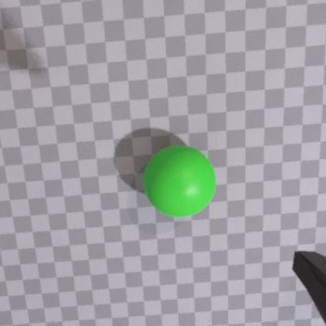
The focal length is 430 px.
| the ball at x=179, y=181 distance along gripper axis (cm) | 10.0 |
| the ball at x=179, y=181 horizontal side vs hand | right |
